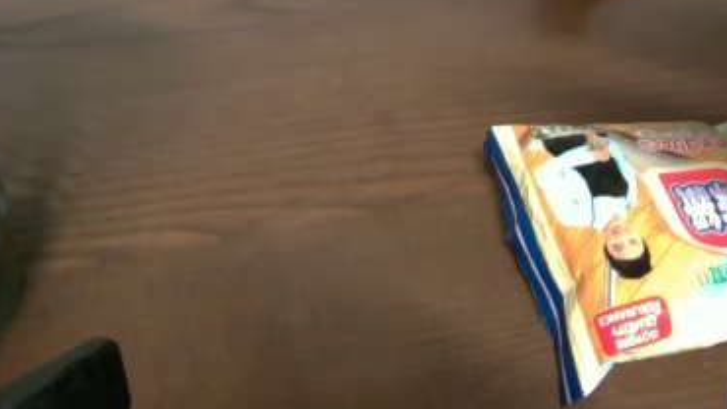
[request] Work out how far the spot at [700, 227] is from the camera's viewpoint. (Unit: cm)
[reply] 26.1 cm
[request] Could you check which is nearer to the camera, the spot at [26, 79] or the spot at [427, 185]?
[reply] the spot at [427, 185]
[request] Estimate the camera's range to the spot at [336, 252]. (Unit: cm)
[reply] 30.9 cm
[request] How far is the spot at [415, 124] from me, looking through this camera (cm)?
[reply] 36.9 cm
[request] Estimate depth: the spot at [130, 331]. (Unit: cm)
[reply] 29.3 cm
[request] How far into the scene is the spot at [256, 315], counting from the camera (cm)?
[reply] 29.0 cm
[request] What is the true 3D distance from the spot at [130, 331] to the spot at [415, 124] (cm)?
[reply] 18.2 cm
